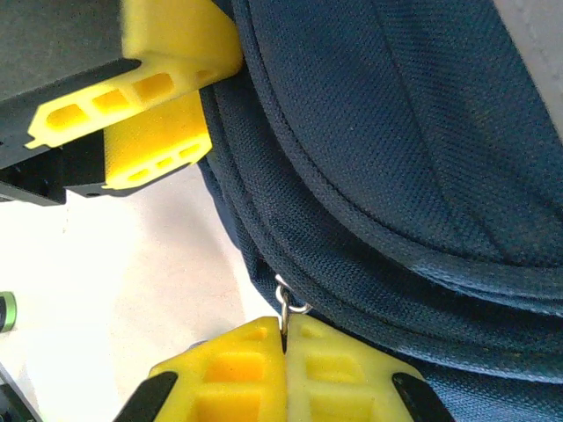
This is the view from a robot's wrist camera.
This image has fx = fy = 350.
1. What's the z-distance of the surface at (x=154, y=138) from the camera in millimeters?
136 millimetres
2. What's the z-distance of the surface at (x=208, y=319) from the camera in millimeters?
253 millimetres
3. What's the z-distance of the surface at (x=171, y=185) from the camera in millimeters?
286 millimetres
4. What's the z-distance of the surface at (x=312, y=337) from the camera in millimeters?
80 millimetres
